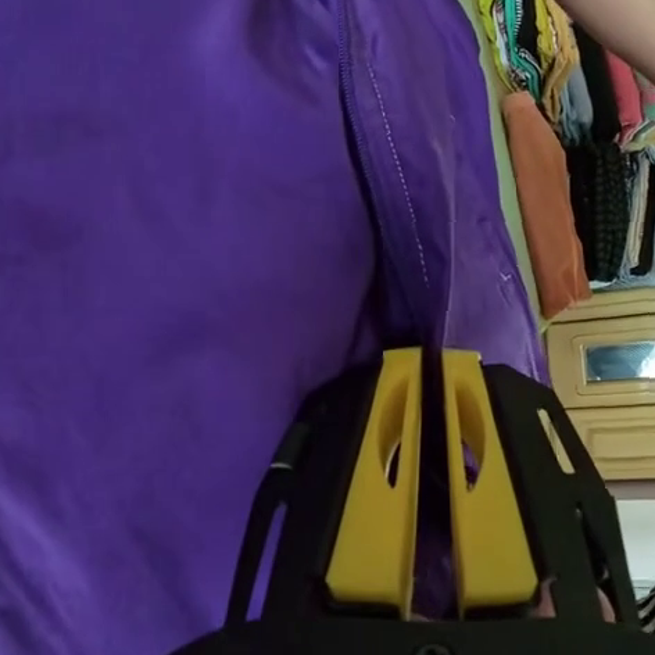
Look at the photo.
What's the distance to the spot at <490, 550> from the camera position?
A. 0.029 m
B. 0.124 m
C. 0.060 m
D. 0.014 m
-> C.
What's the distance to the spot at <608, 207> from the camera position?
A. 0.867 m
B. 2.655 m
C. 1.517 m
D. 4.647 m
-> A.
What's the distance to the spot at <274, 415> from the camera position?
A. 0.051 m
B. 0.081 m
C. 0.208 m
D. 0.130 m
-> D.
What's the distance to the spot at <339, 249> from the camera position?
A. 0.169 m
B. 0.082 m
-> A.
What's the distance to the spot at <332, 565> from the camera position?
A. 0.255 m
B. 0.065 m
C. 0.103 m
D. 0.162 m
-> B.
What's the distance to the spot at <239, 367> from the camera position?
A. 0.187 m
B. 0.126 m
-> B.
